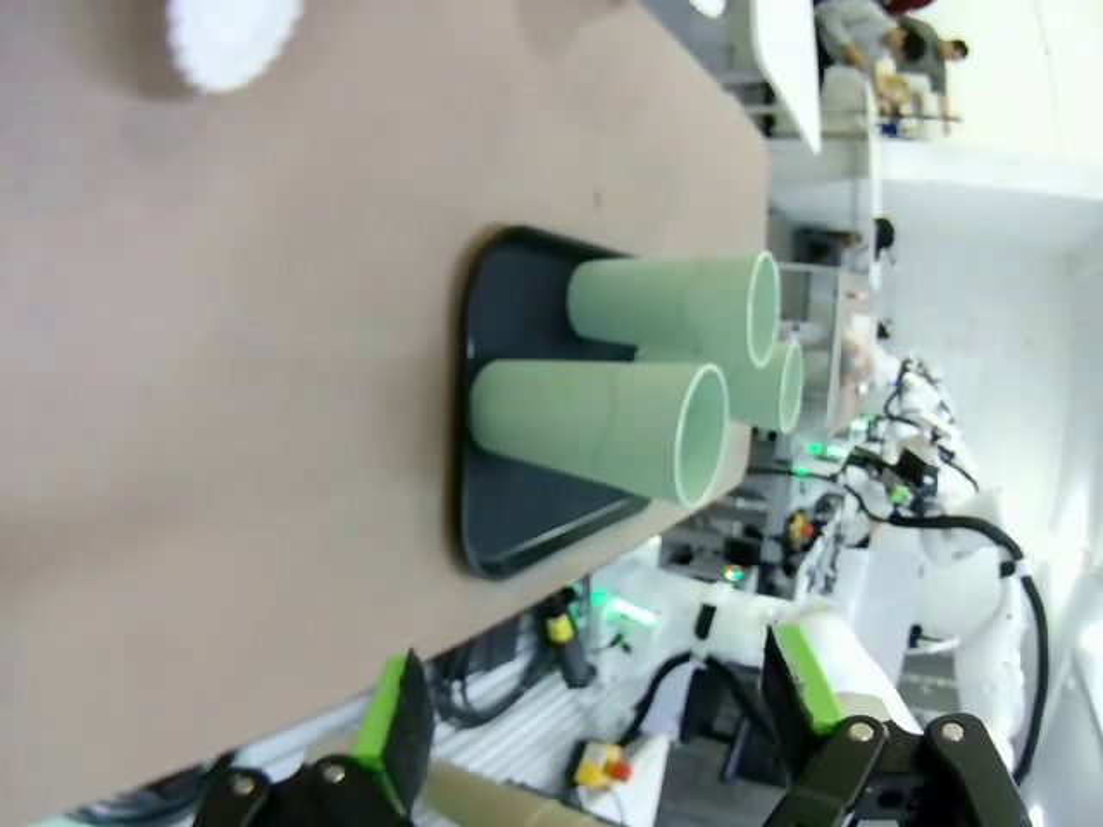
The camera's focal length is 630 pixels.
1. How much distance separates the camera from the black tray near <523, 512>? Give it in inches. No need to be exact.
20 in.
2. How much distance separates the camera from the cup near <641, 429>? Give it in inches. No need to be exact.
14 in.
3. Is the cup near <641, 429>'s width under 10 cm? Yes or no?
Yes.
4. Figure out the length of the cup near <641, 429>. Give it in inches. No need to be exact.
7 in.
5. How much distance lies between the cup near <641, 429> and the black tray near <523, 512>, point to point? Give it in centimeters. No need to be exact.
18 cm.
